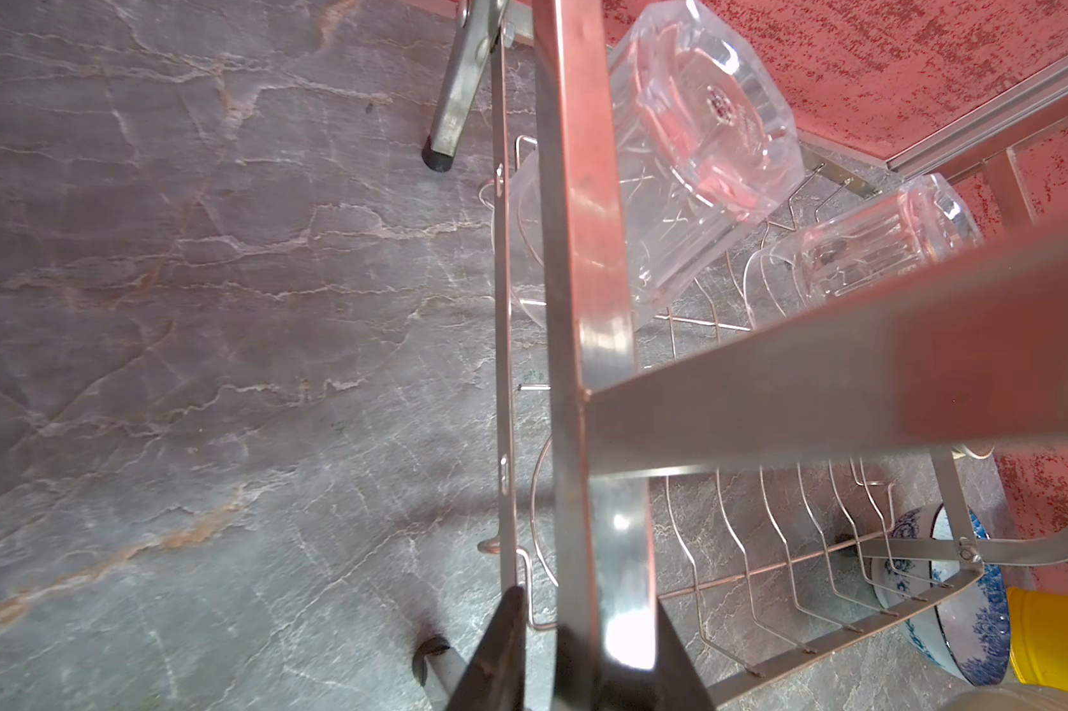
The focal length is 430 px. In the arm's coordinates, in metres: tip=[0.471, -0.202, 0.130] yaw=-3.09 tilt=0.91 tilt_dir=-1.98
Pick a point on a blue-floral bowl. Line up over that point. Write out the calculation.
Blue-floral bowl: at (958, 618)
Where the gripper would land: (442, 564)
Gap right in the picture ~ 0.370 m
Gap up in the picture ~ -0.051 m
Picture right, in the arm's axes = (cos(yaw), sin(yaw)) = (cos(-3.09), sin(-3.09)) = (-0.999, -0.052)
Picture up, in the arm's axes = (-sin(yaw), cos(yaw)) = (0.052, -0.999)
Move = gap right * picture right + gap up * picture up = 0.370 * (-0.999, -0.052) + (-0.051) * (0.052, -0.999) = (-0.372, 0.032) m
New position = tip + move = (0.471, -0.202) + (-0.372, 0.032) = (0.099, -0.170) m
Length of the move = sqrt((-0.372)**2 + 0.032**2) = 0.373 m
Lined up to begin with (within 0.02 m)? 0.373 >= 0.02, so no
